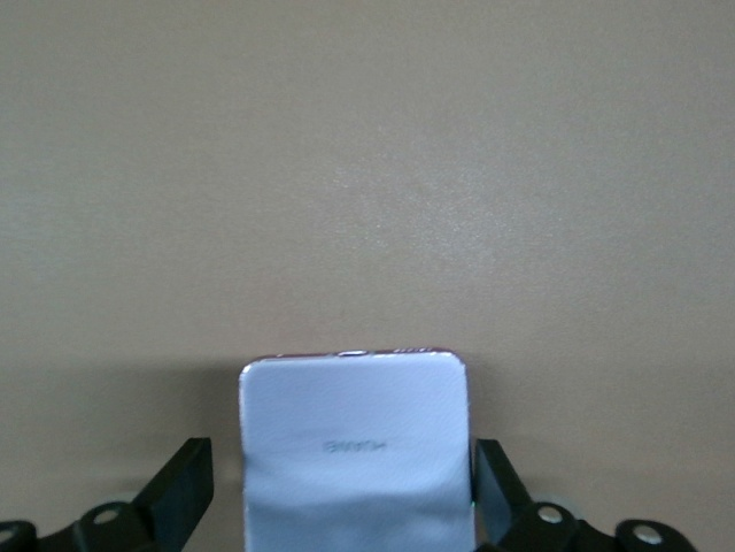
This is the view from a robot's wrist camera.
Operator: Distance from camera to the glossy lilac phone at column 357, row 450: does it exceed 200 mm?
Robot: No
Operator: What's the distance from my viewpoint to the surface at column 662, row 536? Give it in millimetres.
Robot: 93 mm
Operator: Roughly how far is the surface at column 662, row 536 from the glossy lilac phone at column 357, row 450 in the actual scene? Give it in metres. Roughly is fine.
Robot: 0.08 m
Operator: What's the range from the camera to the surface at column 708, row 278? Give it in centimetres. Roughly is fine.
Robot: 16 cm
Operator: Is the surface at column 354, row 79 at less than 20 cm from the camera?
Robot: Yes
